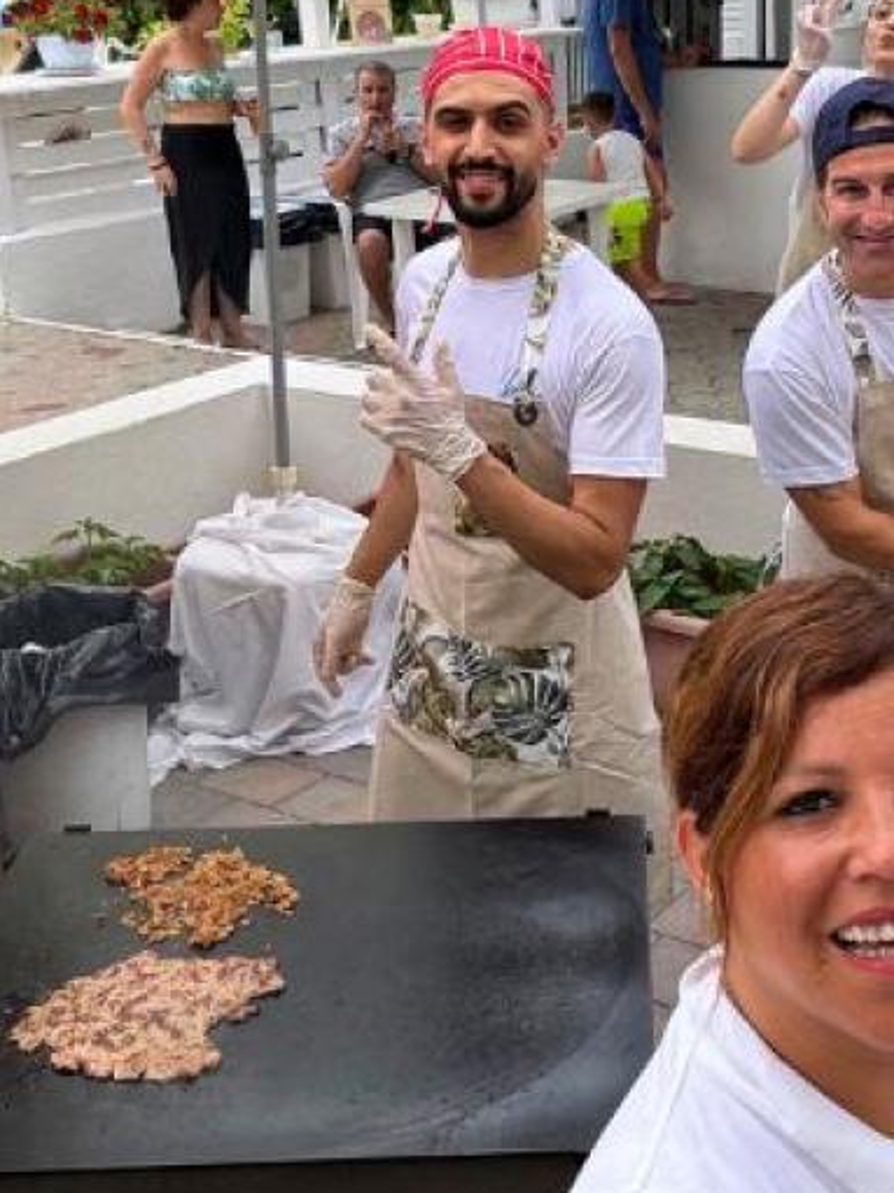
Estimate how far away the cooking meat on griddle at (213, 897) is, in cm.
222.3
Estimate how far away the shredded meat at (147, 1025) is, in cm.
197.0
